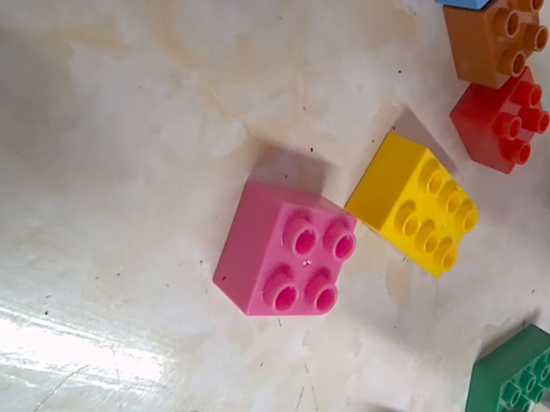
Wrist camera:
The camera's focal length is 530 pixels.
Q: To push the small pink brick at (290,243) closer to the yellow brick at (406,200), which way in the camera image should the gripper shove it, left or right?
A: right
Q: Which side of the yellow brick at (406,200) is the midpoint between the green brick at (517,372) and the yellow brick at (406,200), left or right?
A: right
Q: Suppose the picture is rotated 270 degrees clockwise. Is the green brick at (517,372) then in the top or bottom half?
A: top
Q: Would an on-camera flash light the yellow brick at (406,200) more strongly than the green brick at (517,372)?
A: yes
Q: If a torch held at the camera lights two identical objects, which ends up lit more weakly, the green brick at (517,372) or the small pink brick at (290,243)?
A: the green brick
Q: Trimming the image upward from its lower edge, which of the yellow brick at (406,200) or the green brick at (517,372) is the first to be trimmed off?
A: the green brick
